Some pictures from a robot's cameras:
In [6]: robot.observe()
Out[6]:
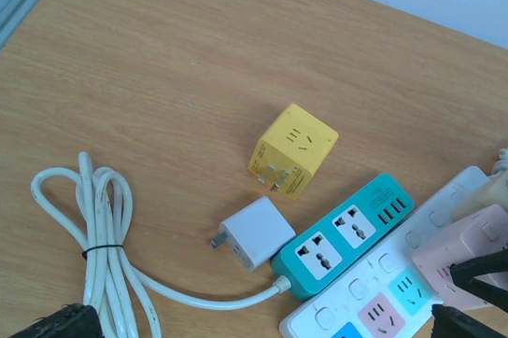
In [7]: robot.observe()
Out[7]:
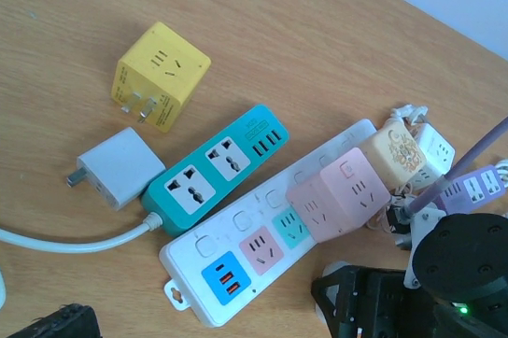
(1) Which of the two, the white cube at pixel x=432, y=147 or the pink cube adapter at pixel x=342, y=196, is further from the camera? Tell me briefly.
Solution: The white cube, I'd say.
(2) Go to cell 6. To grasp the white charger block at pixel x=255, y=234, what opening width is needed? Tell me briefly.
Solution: The white charger block at pixel x=255, y=234: about 5.4 cm.
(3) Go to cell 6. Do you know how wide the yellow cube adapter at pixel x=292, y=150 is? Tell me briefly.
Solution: Somewhere near 5.8 cm.
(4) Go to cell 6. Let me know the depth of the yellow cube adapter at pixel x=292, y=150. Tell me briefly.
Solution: It's roughly 33.1 cm from the lens.
